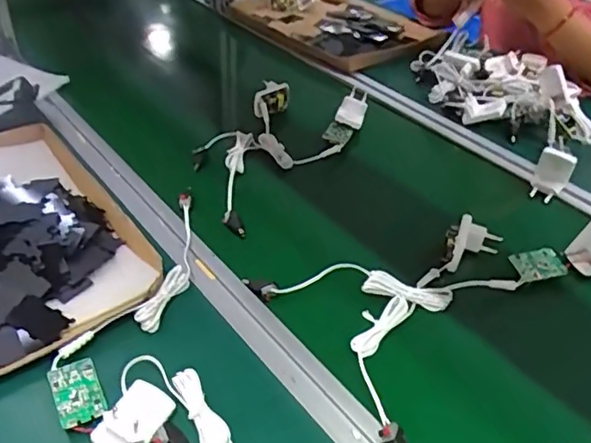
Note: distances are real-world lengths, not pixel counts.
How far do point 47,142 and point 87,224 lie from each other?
0.203 meters

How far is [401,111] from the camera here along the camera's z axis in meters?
0.889

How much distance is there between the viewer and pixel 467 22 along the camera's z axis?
103.2 cm

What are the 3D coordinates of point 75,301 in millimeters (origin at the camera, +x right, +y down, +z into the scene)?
(-206, 75, 548)

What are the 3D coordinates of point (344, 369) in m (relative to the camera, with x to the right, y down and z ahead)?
(0.045, 0.136, 0.539)

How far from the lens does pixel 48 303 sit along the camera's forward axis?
53.8 cm

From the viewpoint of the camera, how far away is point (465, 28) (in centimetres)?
104.9

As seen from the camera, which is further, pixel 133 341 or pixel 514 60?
pixel 514 60

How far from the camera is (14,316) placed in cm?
52.5

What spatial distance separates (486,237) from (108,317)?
394 mm

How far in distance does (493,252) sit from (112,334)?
16.04 inches

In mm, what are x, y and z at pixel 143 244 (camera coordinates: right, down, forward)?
(-156, 24, 602)

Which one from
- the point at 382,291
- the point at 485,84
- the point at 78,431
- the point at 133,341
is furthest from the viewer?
the point at 485,84

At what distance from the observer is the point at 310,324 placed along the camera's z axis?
568 mm

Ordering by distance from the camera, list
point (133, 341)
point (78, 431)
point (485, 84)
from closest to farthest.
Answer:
point (78, 431)
point (133, 341)
point (485, 84)

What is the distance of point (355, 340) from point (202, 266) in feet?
0.603

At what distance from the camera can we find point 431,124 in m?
0.903

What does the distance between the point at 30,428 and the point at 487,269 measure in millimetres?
475

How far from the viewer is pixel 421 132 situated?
0.902 metres

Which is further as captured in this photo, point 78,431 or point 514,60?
point 514,60

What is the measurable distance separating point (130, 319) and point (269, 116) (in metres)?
0.428

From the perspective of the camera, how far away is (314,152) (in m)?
0.783

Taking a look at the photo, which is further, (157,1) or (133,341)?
(157,1)
